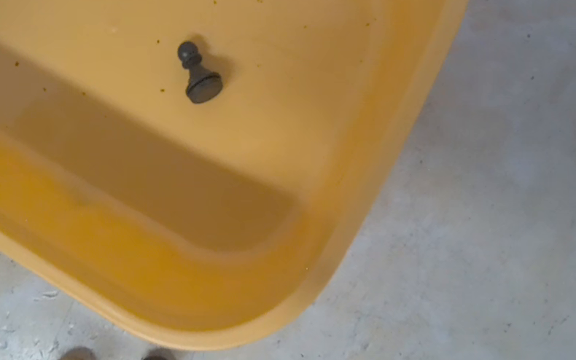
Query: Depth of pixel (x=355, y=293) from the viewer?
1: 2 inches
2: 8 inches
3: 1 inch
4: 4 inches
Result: 2
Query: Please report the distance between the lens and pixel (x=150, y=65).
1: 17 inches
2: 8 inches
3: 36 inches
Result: 2
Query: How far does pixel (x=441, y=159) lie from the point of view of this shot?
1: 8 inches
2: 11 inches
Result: 1
